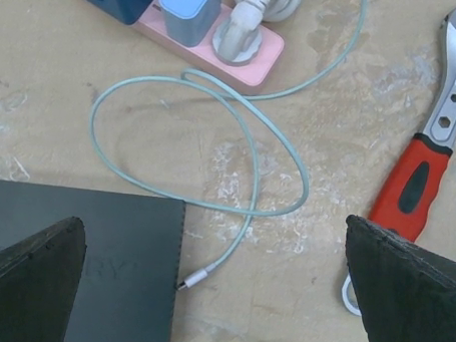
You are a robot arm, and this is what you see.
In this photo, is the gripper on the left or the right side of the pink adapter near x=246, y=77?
left
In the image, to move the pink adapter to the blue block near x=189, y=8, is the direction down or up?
up
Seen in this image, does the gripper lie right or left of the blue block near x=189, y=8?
right
